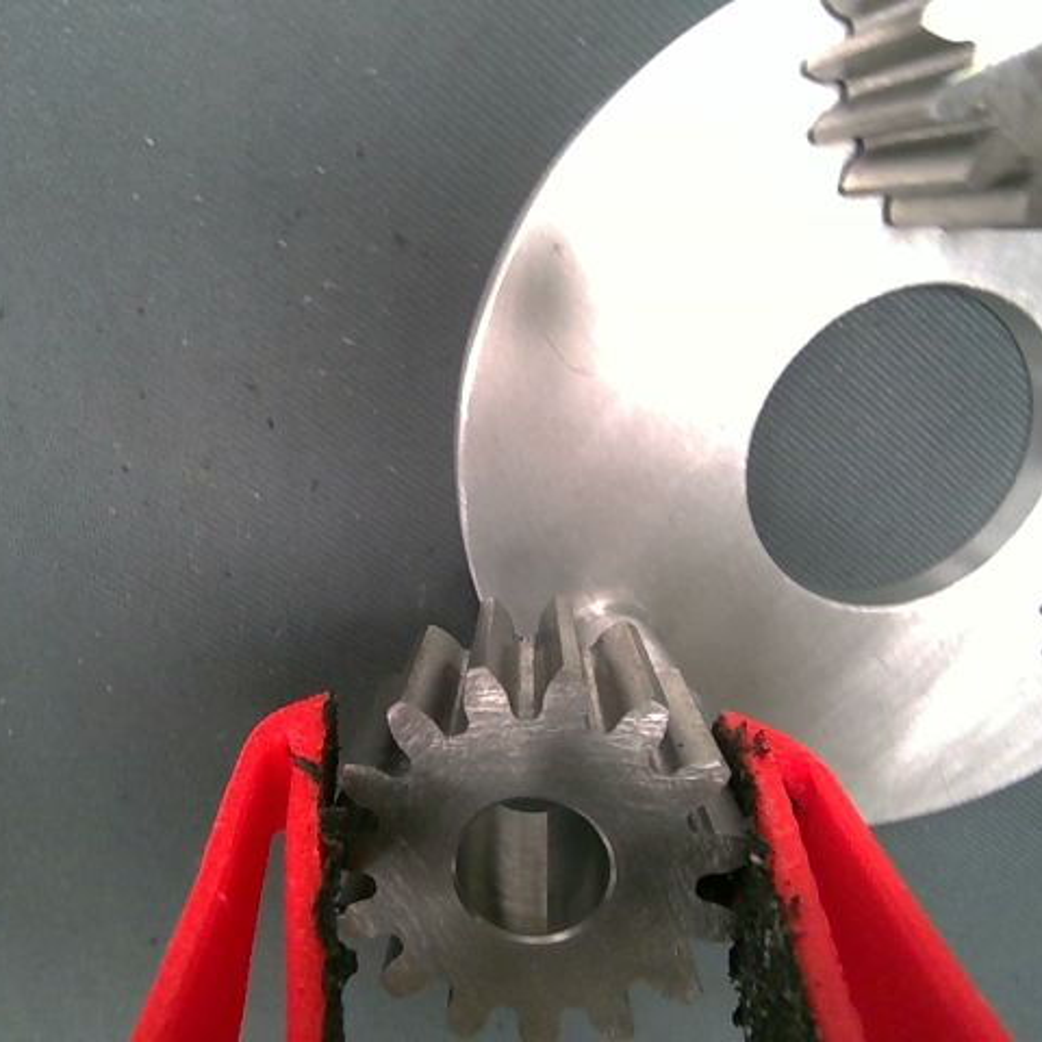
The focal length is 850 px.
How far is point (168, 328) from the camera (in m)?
0.123
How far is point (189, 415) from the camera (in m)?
0.127
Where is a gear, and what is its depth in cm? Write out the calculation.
Location: (552, 804)
Edges: (378, 821), (741, 821)
Size in the image = 741 - 378 = 363 px
Physical size ≈ 3.5 cm
Depth = focal length * physical size / size in the image = 850 * 3.5 / 363 = 8.2 cm
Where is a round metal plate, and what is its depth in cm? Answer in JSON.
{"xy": [689, 244], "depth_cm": 11.7}
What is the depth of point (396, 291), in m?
0.123
